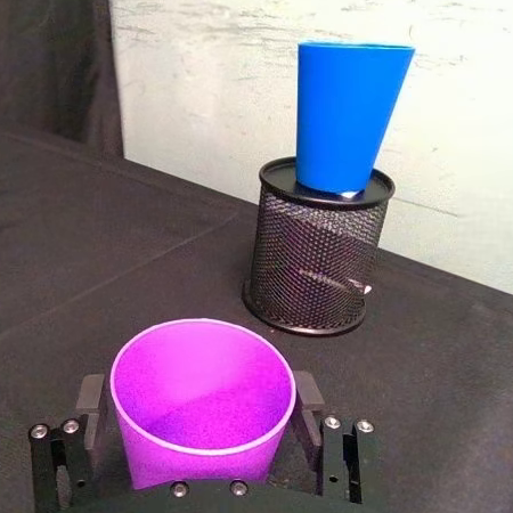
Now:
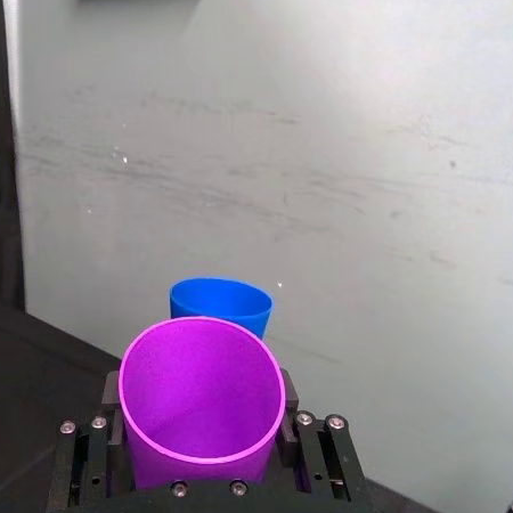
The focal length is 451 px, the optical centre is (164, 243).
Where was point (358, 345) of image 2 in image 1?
[486, 195]
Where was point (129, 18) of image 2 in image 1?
out of view
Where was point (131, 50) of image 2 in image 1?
out of view
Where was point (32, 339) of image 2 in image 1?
[140, 178]
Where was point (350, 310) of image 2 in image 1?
[481, 155]
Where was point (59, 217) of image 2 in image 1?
[158, 89]
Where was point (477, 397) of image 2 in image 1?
out of view
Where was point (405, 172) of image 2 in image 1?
out of view
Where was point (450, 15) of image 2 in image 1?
out of view
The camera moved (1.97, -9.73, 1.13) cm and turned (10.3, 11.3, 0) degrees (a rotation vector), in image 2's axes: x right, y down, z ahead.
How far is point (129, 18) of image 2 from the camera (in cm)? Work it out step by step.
Match in image 1: out of view, so can't triangulate
Depth ≈ 75.6 cm
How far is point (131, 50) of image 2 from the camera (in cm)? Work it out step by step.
Match in image 1: out of view, so can't triangulate
Depth ≈ 76.6 cm
